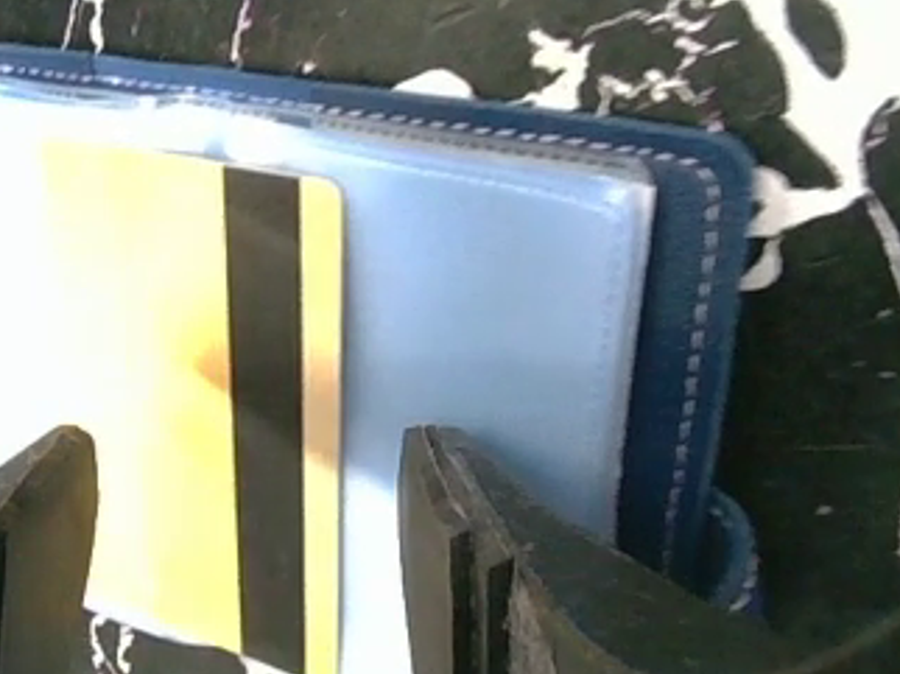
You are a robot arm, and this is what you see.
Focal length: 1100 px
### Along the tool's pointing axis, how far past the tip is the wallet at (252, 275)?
0.9in

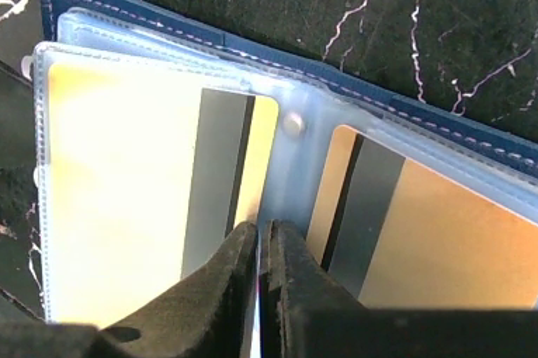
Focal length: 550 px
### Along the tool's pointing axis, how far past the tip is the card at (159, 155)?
0.6in

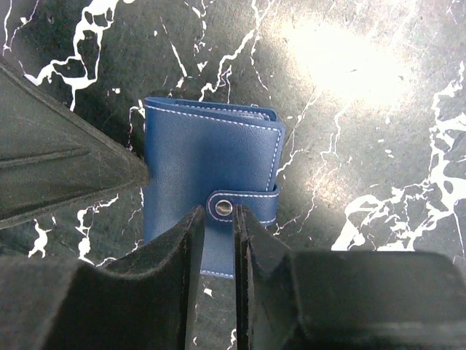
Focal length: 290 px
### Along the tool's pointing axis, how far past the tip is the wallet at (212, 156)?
0.7in

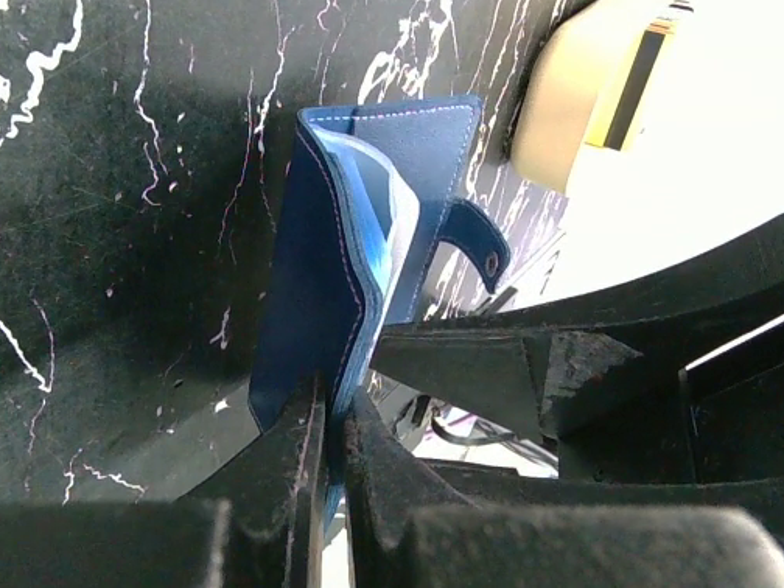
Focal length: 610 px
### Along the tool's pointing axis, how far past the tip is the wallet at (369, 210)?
0.9in

